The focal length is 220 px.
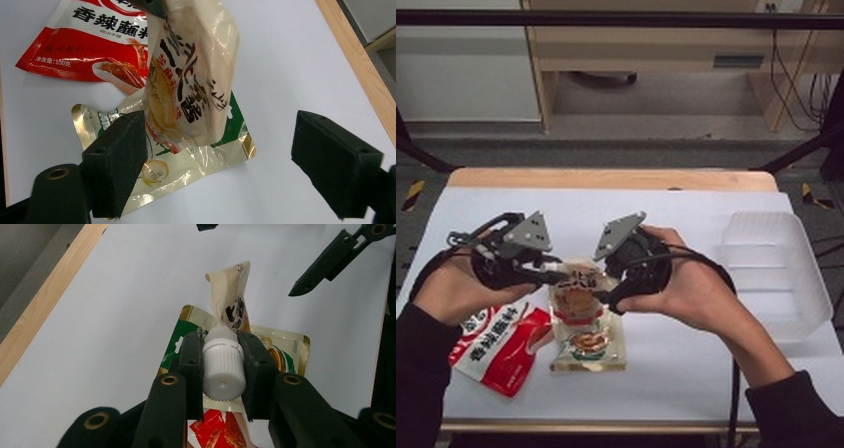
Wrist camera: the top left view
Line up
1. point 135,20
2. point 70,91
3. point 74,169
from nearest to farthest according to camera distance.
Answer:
point 74,169, point 70,91, point 135,20

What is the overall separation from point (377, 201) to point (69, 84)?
0.940 feet

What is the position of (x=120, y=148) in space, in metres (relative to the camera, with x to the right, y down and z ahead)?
(-0.025, 0.012, 0.071)

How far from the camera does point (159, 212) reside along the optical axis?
0.762ft

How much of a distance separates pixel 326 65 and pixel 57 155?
404 millimetres

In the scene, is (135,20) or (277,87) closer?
(135,20)

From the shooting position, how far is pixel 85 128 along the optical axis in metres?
0.229

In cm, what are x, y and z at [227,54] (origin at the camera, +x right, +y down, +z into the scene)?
(1.3, -2.4, 9.2)

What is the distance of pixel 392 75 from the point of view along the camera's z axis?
128.9 cm

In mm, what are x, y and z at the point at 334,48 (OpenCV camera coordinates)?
(241, -112, 375)

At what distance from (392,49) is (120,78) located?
178.4cm

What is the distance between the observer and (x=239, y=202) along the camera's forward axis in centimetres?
25.3

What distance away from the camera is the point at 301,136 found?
0.091 metres

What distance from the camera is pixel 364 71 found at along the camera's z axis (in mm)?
400

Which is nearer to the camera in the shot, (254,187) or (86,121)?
(86,121)

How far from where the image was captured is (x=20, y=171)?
0.217 m

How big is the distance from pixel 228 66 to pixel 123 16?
10.10 inches

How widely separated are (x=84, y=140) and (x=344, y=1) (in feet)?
5.317

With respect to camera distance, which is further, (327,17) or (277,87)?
(327,17)

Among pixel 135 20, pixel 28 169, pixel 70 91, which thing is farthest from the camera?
pixel 135 20

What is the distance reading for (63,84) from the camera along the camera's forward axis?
0.834ft

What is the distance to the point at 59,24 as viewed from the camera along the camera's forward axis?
0.884 ft

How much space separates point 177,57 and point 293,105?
0.882ft
